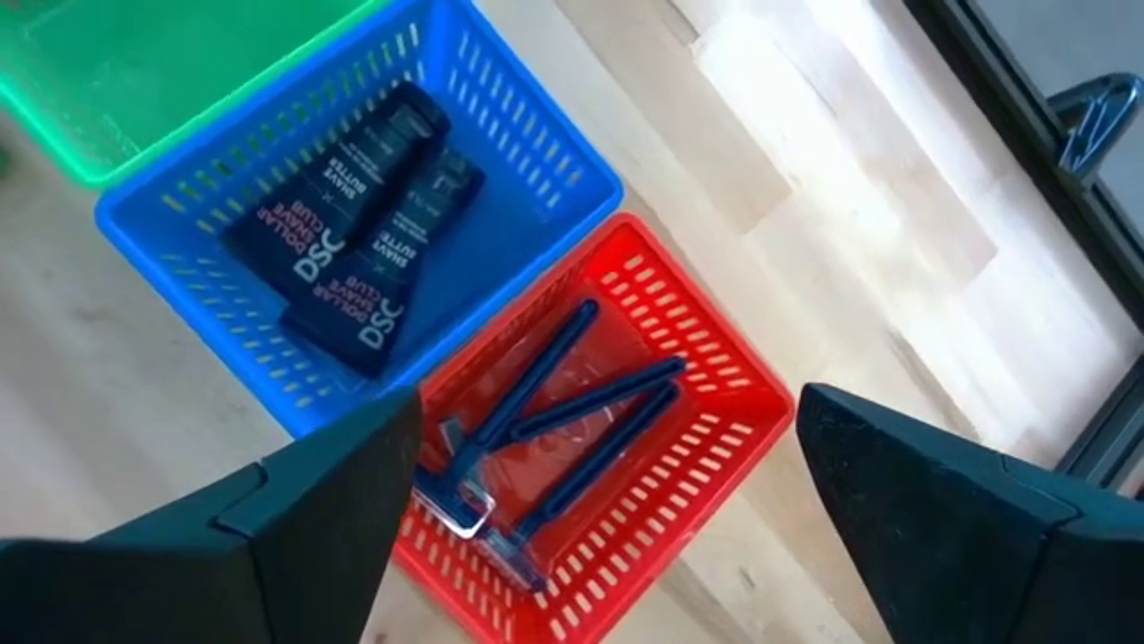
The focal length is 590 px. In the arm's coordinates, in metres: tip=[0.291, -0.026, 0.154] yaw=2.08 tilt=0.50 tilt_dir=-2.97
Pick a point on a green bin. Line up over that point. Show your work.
Green bin: pixel (126, 70)
Where the gripper would land: (534, 400)
Gap right in the image ≈ -0.177 m
Gap up in the image ≈ 0.139 m
Image right, in the arm's axes = (cos(yaw), sin(yaw)) = (cos(2.08), sin(2.08)) = (-0.487, 0.873)
Image up, in the arm's axes = (-sin(yaw), cos(yaw)) = (-0.873, -0.487)
Move = gap right × image right + gap up × image up = -0.177 × (-0.487, 0.873) + 0.139 × (-0.873, -0.487) = (-0.035, -0.222) m
Goal = tip + move = (0.291, -0.026) + (-0.035, -0.222) = (0.256, -0.248) m
Distance to move = √((-0.035)² + (-0.222)²) = 0.225 m
Lined up to begin with (within 0.02 m)? 0.225 ≥ 0.02, so no
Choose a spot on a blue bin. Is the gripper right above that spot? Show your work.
Blue bin: pixel (426, 42)
Where the gripper would land: (534, 400)
Gap right in the image ≈ -0.050 m
Gap up in the image ≈ 0.150 m
Image right, in the arm's axes = (cos(yaw), sin(yaw)) = (cos(2.08), sin(2.08)) = (-0.487, 0.873)
Image up, in the arm's axes = (-sin(yaw), cos(yaw)) = (-0.873, -0.487)
Move = gap right × image right + gap up × image up = -0.050 × (-0.487, 0.873) + 0.150 × (-0.873, -0.487) = (-0.107, -0.117) m
Goal = tip + move = (0.291, -0.026) + (-0.107, -0.117) = (0.184, -0.143) m
Distance to move = √((-0.107)² + (-0.117)²) = 0.159 m
Lined up (within 0.02 m)? 0.159 ≥ 0.02, so no
